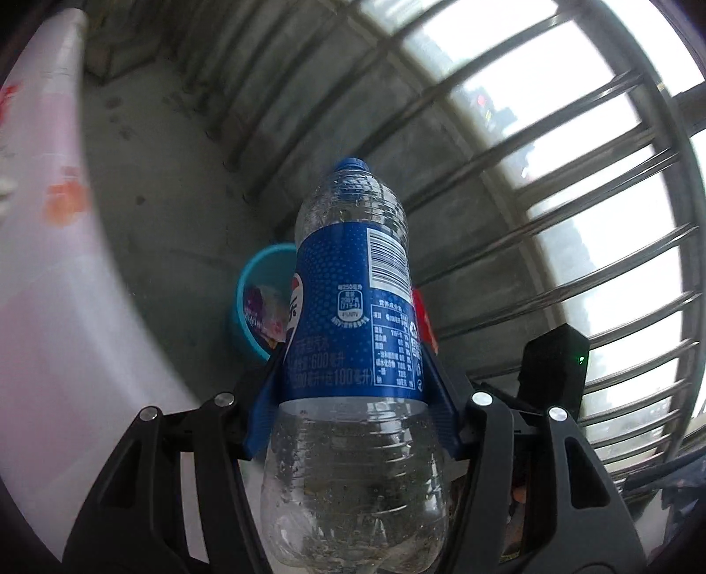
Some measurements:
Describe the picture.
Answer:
A dark gripper holds a clear bottle with a blue label above a grey floor, with a blue bin behind it and a bright barred window to the right.
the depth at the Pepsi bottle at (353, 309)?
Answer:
3.7 inches.
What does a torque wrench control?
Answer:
how tightly a fastener is turned
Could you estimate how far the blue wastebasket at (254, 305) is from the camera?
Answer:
22.2 inches.
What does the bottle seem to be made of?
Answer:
clear plastic
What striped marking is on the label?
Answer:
a barcode
